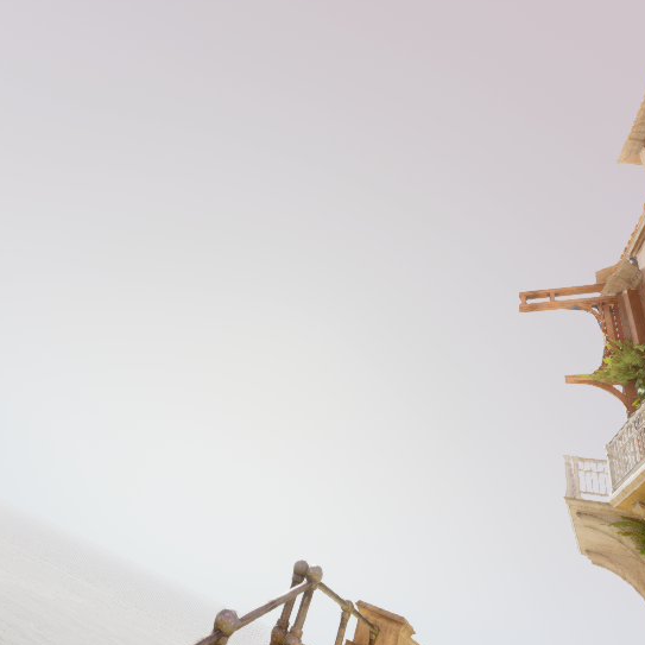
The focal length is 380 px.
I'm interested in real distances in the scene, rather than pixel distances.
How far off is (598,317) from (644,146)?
6016 mm

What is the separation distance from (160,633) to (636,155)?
356ft

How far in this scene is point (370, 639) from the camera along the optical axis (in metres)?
3.96

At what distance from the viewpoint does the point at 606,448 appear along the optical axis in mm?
7907

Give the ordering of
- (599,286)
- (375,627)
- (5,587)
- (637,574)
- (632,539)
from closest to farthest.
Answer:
(375,627), (632,539), (637,574), (599,286), (5,587)

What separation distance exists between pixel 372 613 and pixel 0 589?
75620 millimetres

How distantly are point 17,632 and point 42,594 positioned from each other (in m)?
31.9

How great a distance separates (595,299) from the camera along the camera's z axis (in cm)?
1310

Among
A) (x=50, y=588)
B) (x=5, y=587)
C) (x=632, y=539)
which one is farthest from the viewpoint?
(x=50, y=588)

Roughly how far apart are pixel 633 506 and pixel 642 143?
12.3 m

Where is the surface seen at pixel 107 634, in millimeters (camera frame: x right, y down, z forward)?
(-30968, 45045, 58784)

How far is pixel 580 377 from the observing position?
11.5 meters

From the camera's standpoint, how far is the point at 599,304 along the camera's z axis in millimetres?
12816

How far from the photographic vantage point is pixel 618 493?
23.0 feet

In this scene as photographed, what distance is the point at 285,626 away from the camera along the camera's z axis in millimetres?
2413

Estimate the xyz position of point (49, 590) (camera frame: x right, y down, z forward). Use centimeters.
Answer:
(-4833, 4737, 7208)

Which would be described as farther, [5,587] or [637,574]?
[5,587]

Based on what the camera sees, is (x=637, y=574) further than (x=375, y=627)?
Yes

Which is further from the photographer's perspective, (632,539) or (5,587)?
(5,587)

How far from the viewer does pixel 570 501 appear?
9.31 meters

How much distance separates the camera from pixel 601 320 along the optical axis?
12390mm

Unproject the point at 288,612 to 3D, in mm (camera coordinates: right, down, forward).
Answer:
(-202, 1785, 2459)

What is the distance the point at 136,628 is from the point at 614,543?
9252 cm
